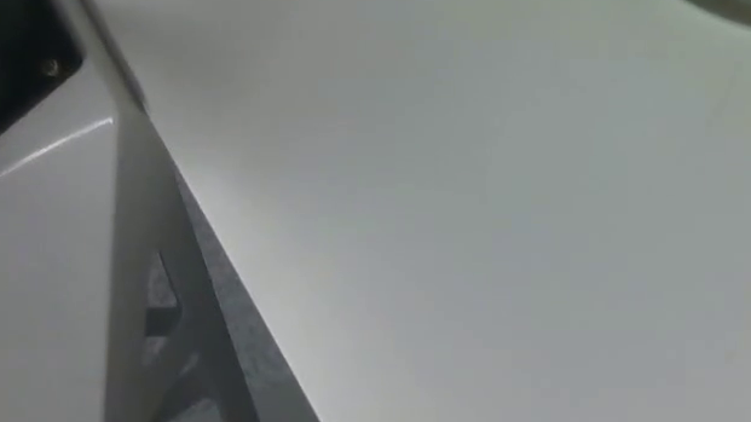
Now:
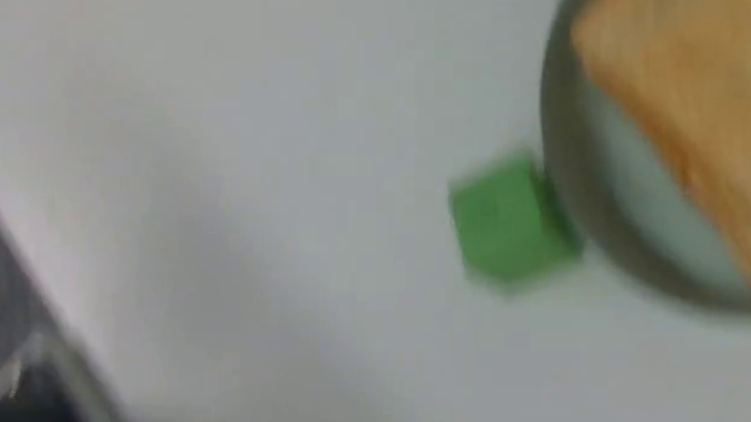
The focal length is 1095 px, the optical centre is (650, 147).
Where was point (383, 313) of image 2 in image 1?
out of view
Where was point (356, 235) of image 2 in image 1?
out of view
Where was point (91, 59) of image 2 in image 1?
out of view
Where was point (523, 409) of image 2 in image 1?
[504, 80]
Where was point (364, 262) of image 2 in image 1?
out of view
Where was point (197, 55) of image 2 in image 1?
out of view
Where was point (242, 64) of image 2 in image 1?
out of view
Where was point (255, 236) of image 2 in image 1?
out of view
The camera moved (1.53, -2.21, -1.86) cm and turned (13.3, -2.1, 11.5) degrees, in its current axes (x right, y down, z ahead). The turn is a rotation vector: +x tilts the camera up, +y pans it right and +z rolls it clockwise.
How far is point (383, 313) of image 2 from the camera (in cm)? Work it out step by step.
Same point in image 1: out of view, so can't triangulate
Depth ≈ 45.8 cm
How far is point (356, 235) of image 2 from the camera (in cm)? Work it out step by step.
Same point in image 1: out of view, so can't triangulate
Depth ≈ 47.7 cm
